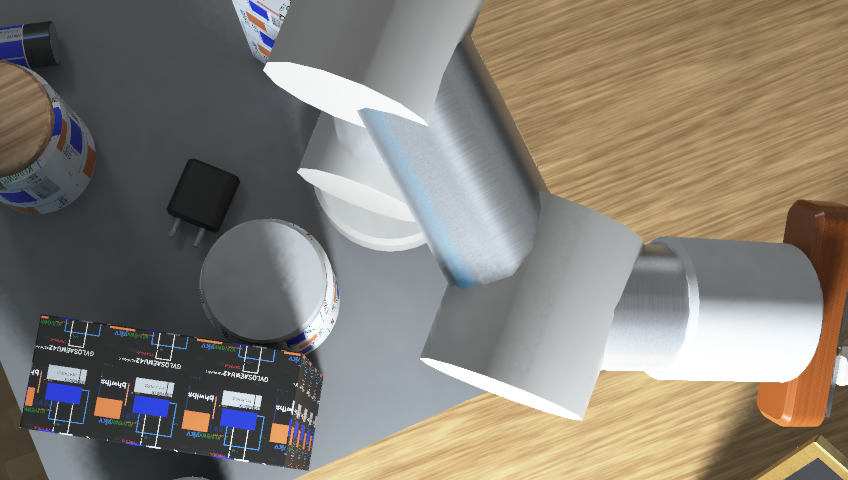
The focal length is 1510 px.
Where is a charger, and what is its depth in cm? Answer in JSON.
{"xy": [202, 197], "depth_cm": 107.7}
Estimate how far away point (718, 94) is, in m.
1.109
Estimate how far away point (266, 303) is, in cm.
97.2
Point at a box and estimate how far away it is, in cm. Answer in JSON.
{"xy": [172, 392], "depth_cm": 87.2}
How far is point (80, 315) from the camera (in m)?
1.081
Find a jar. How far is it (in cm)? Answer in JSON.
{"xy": [270, 287], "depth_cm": 97.3}
